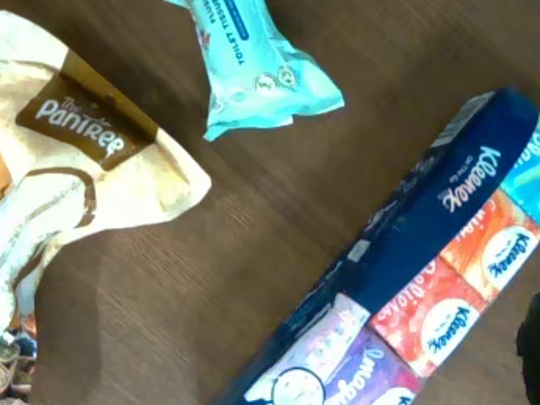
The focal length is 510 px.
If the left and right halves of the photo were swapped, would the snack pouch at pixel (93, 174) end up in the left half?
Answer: No.
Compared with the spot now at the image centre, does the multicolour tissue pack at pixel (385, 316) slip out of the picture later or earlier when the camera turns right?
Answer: Later.
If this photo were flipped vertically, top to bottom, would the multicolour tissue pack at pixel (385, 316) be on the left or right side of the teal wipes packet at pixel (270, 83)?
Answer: Right.
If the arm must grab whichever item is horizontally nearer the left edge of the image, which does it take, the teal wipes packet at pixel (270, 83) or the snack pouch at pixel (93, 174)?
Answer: The snack pouch.
